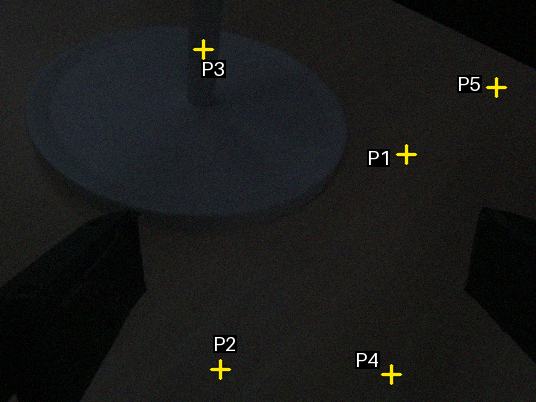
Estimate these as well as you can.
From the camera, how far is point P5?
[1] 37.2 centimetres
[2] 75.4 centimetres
1
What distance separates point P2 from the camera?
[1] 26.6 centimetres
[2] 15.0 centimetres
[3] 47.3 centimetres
2
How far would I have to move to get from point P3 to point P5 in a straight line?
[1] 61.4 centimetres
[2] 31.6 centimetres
2
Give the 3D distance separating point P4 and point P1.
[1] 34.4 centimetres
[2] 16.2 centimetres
2
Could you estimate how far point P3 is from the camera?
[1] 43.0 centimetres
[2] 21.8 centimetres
2
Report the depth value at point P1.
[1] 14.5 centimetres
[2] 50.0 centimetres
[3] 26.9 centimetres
3
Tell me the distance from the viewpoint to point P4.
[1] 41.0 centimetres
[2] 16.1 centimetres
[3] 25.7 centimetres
2
